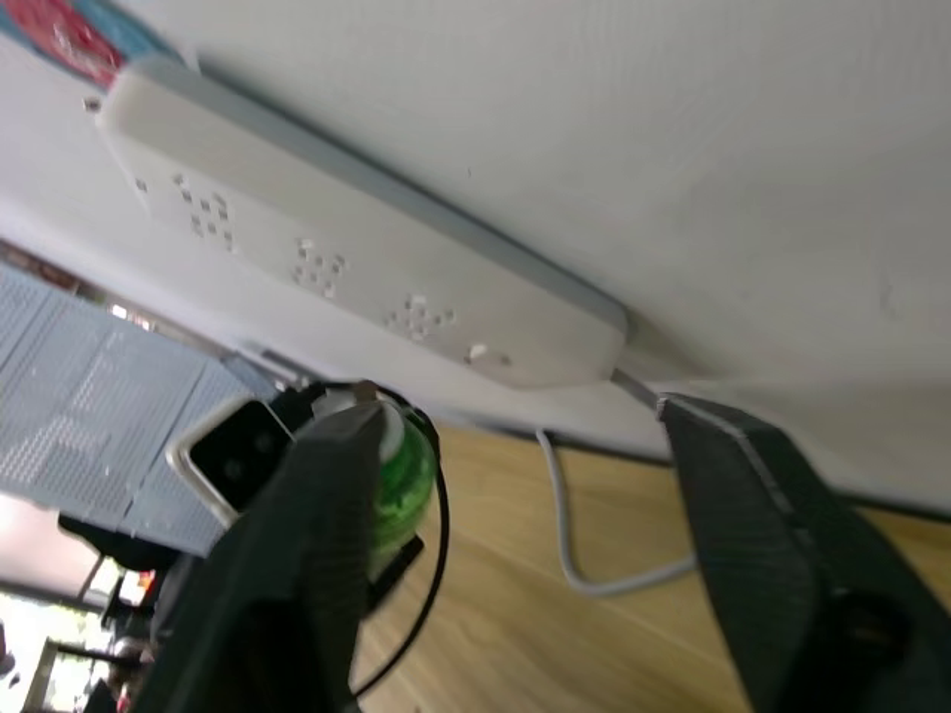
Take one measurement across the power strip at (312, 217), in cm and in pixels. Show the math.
Real span ≈ 17.2 cm
Edges: (101, 107), (611, 373)
Apparent span = √((611 − 101)² + (373 − 107)²) = 575 px
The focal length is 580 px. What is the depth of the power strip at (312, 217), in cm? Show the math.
Distance = focal length × real span / apparent span = 580 × 17.2 / 575 = 17.3 cm
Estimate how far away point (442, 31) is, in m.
0.115
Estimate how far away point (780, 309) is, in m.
0.163
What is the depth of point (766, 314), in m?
0.168
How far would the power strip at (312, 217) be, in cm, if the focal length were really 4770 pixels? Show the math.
Distance = focal length × real span / apparent span = 4770 × 17.2 / 575 = 142.7 cm
